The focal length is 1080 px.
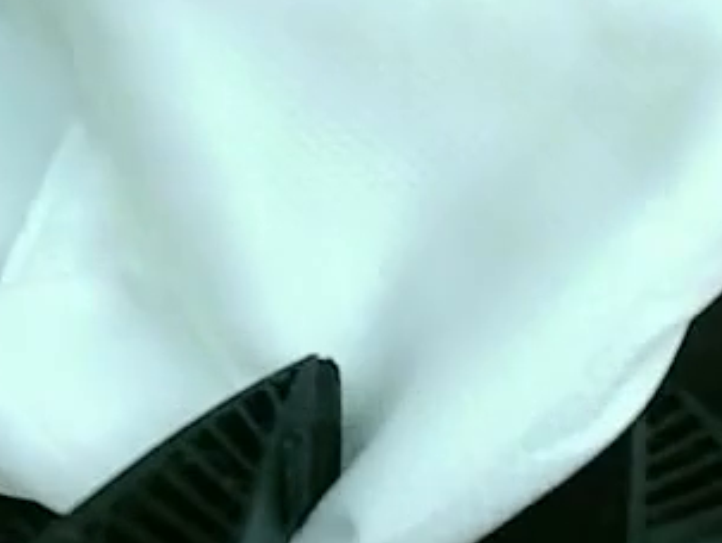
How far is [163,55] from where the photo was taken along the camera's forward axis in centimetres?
14.7

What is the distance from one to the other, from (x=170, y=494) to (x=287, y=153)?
0.183 feet

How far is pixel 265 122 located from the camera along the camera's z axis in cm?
14.8

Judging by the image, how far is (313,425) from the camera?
0.127 m

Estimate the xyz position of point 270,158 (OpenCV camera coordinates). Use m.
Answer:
(-0.012, -0.016, 0.148)

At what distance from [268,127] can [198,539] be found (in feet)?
0.209

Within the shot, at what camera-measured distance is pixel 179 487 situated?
10.9cm

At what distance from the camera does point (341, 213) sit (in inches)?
5.82

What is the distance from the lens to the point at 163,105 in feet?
0.485

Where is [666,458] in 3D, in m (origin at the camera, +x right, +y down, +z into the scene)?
(0.031, 0.019, 0.110)

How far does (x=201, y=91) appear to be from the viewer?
0.147 m

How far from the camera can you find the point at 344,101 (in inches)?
5.80

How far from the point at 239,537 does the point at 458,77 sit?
7.0cm

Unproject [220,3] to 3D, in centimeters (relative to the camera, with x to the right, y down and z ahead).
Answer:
(-1.9, -3.7, 14.7)

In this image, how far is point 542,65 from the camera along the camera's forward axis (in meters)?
0.143
